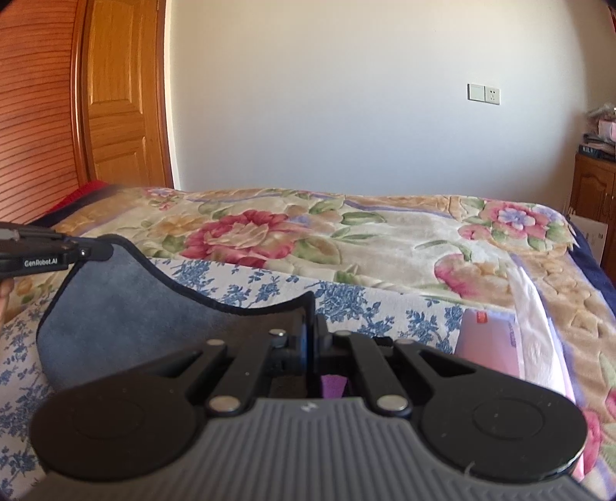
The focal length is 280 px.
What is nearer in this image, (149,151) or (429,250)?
(429,250)

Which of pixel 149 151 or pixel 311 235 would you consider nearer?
pixel 311 235

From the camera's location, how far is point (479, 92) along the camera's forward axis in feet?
3.33

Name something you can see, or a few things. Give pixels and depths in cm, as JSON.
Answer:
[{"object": "towel", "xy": [127, 308], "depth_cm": 19.4}, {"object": "wooden door", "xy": [119, 96], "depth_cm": 119.5}, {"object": "pale pink packet", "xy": [489, 343], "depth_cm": 15.9}]

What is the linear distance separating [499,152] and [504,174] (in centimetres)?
11.0

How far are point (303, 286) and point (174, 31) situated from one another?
79.78 inches

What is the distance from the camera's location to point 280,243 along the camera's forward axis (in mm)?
518

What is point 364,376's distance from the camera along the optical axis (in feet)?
0.22

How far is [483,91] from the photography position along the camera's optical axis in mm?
1003

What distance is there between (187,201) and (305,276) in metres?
0.59

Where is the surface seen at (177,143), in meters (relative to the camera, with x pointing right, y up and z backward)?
(-0.901, 0.737, -1.688)

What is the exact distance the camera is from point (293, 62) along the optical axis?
1.25m

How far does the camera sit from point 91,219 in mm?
617

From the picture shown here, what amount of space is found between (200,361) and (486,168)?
1.47 metres

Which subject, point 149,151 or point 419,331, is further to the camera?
point 149,151

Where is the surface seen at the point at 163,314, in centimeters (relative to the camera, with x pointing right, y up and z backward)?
(-11.2, -4.7, -19.3)

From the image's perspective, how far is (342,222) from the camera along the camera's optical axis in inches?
23.59

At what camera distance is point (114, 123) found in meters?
1.21
